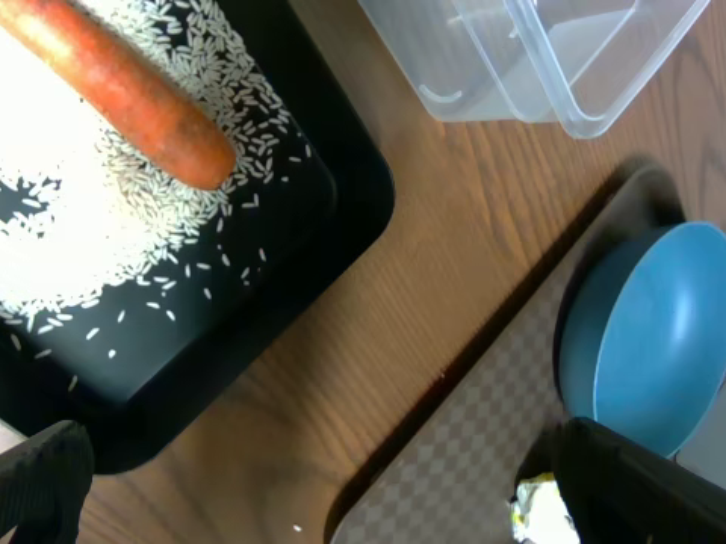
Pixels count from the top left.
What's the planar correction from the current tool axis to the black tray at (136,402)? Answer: Left: 9 centimeters, down: 8 centimeters.
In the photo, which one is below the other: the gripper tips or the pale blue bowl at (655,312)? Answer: The gripper tips.
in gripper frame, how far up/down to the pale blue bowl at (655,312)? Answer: Down: 15 centimeters.
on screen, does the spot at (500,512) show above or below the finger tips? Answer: Below.
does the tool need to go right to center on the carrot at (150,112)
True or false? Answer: False.
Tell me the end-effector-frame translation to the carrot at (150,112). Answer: Left: 7 centimeters, up: 4 centimeters, forward: 13 centimeters.
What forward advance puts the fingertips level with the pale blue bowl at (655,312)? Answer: 30 centimeters.
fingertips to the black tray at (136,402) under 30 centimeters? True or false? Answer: True.
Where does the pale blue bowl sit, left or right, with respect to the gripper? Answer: Right.
